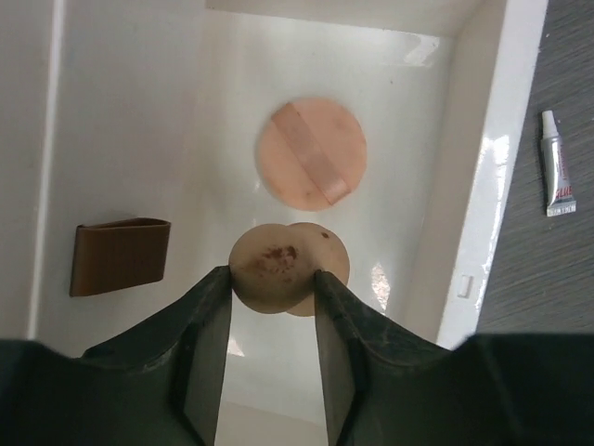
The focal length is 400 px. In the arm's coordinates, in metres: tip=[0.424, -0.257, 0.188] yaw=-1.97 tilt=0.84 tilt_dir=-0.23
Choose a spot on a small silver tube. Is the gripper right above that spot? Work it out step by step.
Small silver tube: at (561, 203)
Spot straight below the gripper: (271, 273)
Error right in the image ≈ 0.170 m
Error up in the image ≈ 0.026 m
Image right, in the arm's axes = (cos(yaw), sin(yaw)) = (cos(-1.97), sin(-1.97)) = (-0.389, -0.921)
Image up, in the arm's axes = (-sin(yaw), cos(yaw)) = (0.921, -0.389)
Move = error right * image right + error up * image up = 0.170 * (-0.389, -0.921) + 0.026 * (0.921, -0.389) = (-0.042, -0.167) m
Target = tip + move = (0.424, -0.257) + (-0.042, -0.167) = (0.382, -0.424) m
Distance to move = sqrt((-0.042)^2 + (-0.167)^2) = 0.172 m
Lined up (within 0.02 m)? 0.172 >= 0.02, so no
